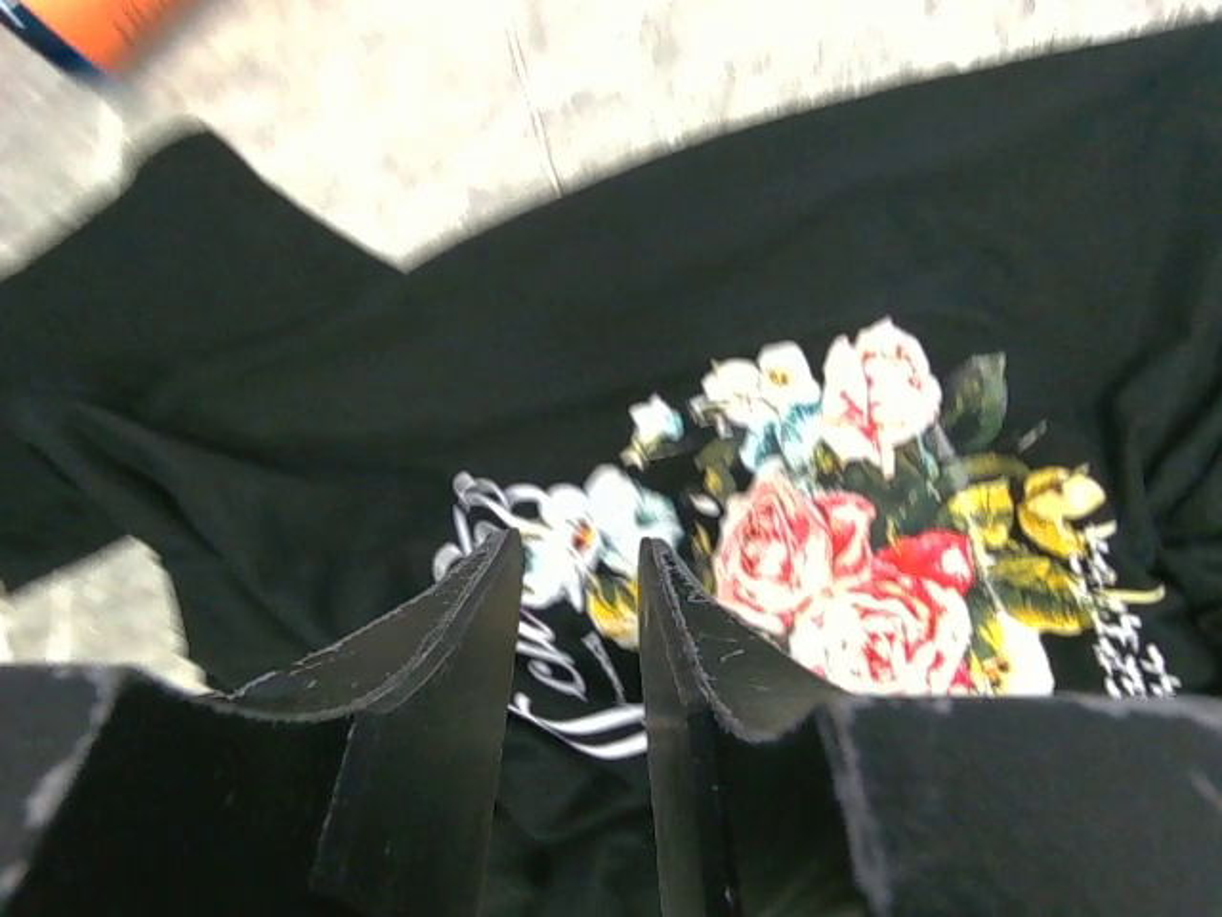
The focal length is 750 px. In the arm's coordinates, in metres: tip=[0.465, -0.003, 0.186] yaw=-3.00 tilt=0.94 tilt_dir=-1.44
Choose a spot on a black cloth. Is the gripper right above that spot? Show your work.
Black cloth: pixel (308, 419)
Spot straight below the gripper: (593, 531)
Gap right in the picture ~ -0.114 m
Gap up in the picture ~ 0.044 m
Picture right, in the arm's axes = (cos(yaw), sin(yaw)) = (cos(-3.00), sin(-3.00)) = (-0.990, -0.141)
Picture up, in the arm's axes = (-sin(yaw), cos(yaw)) = (0.141, -0.990)
Move = gap right * picture right + gap up * picture up = -0.114 * (-0.990, -0.141) + 0.044 * (0.141, -0.990) = (0.119, -0.027) m
New position = tip + move = (0.465, -0.003) + (0.119, -0.027) = (0.584, -0.030) m
Length of the move = sqrt(0.119**2 + (-0.027)**2) = 0.122 m
Lined up (within 0.02 m)? 0.122 >= 0.02, so no
